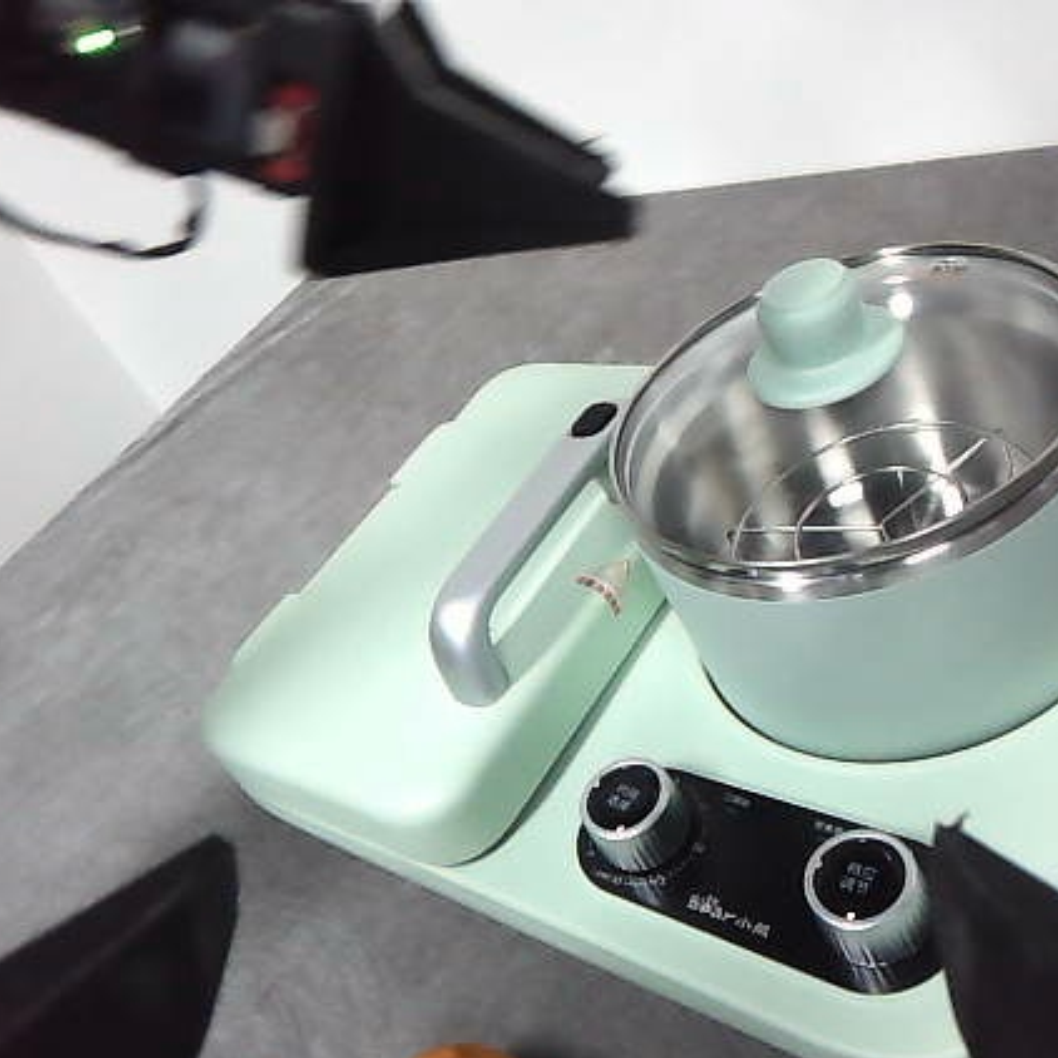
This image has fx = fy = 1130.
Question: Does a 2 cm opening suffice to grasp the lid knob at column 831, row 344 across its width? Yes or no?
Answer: no

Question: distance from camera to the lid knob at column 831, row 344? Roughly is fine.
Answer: approximately 33 cm

